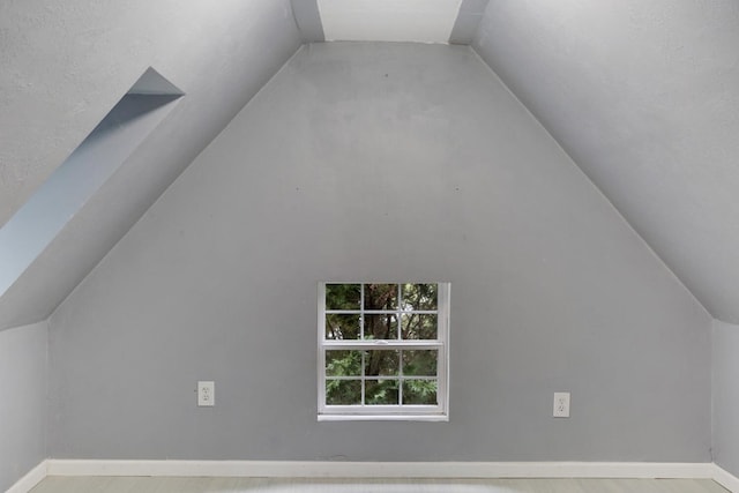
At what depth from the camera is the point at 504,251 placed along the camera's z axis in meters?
3.13

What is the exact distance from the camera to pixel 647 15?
67.4 inches

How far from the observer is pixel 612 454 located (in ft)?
10.3

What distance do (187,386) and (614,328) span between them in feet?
7.35

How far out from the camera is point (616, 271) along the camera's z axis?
10.3ft

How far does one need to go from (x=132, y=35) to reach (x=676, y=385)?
299cm

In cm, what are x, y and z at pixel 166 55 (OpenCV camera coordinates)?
(-65, -61, 193)

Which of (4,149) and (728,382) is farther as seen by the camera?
(728,382)

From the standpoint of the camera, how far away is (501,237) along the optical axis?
10.3 feet

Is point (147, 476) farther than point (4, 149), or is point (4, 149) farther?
point (147, 476)

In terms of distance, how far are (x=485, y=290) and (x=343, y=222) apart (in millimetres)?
820

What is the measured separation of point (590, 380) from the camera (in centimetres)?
313

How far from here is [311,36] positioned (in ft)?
9.80

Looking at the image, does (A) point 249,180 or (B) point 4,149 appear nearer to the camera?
(B) point 4,149

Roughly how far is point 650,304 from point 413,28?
185 cm

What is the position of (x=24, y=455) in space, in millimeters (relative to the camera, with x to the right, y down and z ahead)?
(-1652, 1001, 2883)

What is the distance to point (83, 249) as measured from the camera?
9.02 feet

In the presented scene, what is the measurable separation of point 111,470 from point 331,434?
3.75 ft

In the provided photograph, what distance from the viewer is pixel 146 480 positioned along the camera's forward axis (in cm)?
303

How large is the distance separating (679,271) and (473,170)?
1.15m

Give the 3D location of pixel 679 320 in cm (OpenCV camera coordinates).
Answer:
(161, 38, 313)
